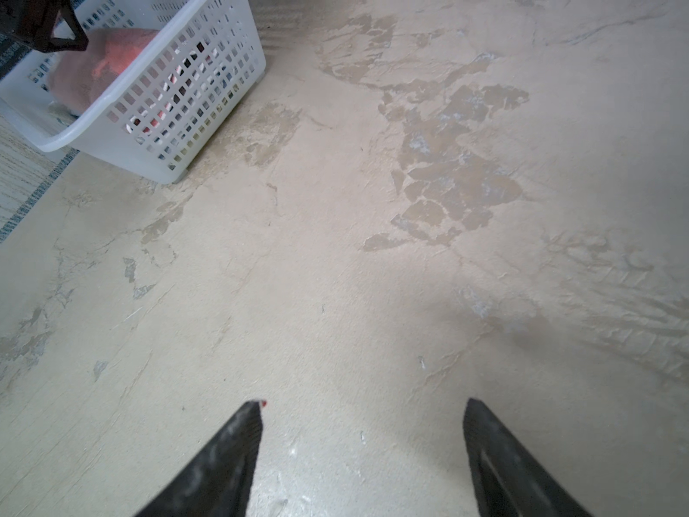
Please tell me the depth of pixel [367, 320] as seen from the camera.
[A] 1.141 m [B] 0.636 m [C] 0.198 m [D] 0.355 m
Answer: [C]
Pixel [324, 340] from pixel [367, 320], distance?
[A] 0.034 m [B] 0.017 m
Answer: [A]
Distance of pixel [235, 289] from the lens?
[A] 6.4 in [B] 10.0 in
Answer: [B]
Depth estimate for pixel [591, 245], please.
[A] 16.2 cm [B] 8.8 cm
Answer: [A]
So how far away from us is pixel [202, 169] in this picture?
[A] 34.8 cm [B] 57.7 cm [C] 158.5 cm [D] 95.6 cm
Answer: [A]
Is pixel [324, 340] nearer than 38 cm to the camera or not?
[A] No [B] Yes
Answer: [B]
